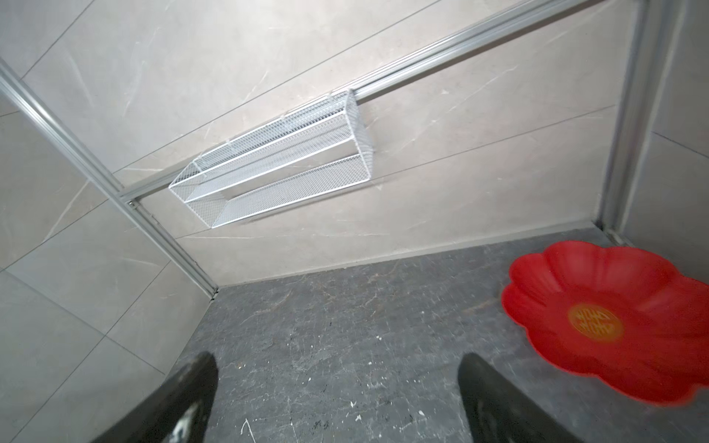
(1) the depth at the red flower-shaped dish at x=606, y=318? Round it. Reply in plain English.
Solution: Around 16 inches.
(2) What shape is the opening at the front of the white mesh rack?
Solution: It is a long rectangle.
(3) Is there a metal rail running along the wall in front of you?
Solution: Yes, a metal rail runs along the wall.
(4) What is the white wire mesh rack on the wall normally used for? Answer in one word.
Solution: Storage
